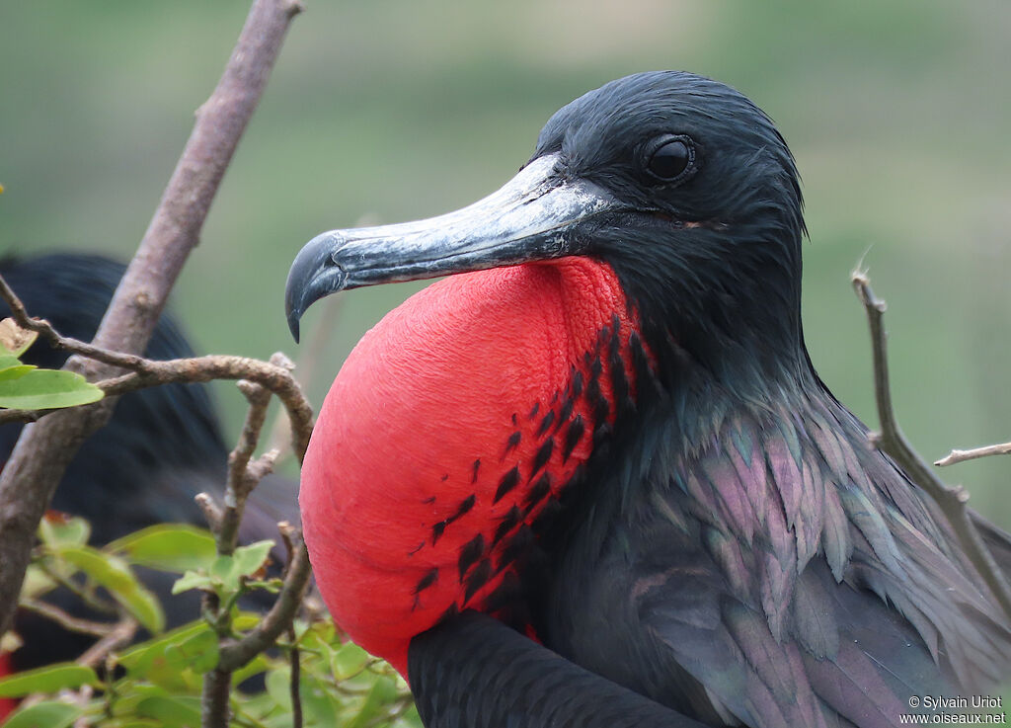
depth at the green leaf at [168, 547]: 75.2 cm
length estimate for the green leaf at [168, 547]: 4.1 cm
